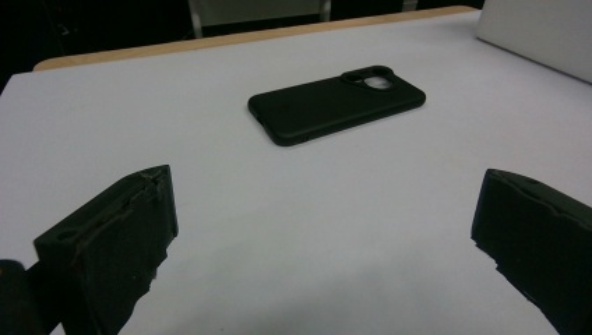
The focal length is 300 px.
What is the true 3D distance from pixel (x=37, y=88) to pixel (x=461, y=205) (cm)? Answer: 40
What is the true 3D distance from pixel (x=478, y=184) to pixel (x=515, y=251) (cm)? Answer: 16
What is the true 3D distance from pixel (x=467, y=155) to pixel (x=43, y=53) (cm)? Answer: 143
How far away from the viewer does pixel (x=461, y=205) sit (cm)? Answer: 20
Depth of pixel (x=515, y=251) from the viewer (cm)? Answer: 8
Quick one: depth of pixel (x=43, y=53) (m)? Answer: 1.11
